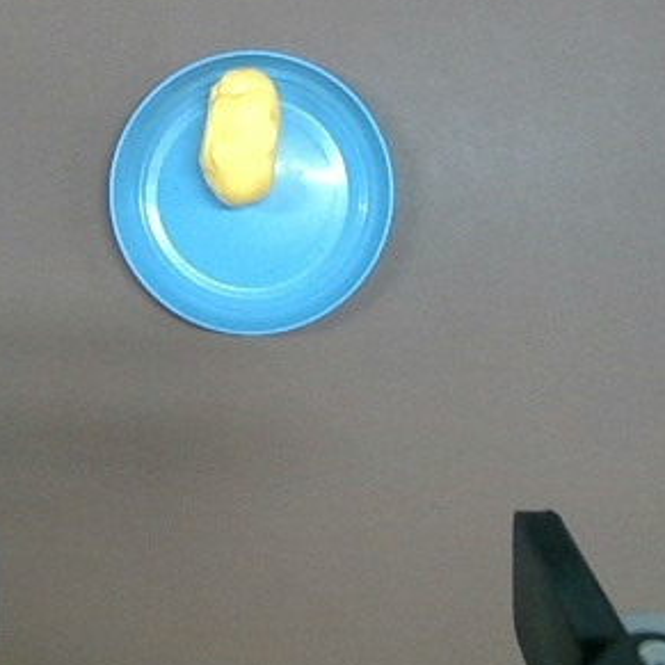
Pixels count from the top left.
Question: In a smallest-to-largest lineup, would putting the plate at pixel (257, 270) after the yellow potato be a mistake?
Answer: no

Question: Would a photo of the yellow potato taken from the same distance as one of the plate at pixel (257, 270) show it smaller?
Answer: yes

